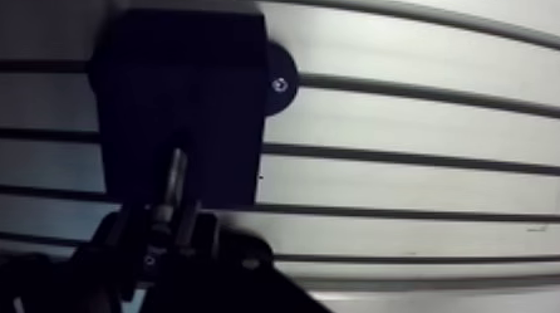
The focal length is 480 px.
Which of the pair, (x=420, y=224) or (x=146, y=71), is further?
(x=420, y=224)

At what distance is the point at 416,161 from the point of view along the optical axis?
1.054 feet

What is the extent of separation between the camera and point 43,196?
12.40 inches

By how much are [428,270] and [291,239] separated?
12.9cm

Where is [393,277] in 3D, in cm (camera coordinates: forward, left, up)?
(38.9, -9.6, -10.1)

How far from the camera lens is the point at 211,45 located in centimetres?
21.2

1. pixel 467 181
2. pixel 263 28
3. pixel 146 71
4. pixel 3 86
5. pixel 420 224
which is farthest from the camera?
pixel 420 224

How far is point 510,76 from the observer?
281mm

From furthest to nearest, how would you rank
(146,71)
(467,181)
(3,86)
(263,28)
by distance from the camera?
1. (467,181)
2. (3,86)
3. (263,28)
4. (146,71)

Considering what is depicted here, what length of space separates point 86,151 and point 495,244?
0.329 meters

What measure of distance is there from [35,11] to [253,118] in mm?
143

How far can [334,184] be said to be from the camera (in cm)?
32.4

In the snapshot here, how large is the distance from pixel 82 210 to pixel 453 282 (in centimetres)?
31.4

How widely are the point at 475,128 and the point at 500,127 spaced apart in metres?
0.020

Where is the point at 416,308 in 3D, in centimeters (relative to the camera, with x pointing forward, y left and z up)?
(40.2, -12.3, -13.4)

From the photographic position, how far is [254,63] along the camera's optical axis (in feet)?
0.658

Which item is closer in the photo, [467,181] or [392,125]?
[392,125]

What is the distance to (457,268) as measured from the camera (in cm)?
39.1

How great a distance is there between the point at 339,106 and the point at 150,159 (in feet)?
0.406

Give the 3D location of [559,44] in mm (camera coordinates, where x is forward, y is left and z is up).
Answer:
(274, -186, 74)

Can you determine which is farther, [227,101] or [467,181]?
[467,181]

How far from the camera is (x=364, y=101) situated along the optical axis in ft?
0.943

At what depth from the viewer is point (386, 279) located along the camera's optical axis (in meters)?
0.390
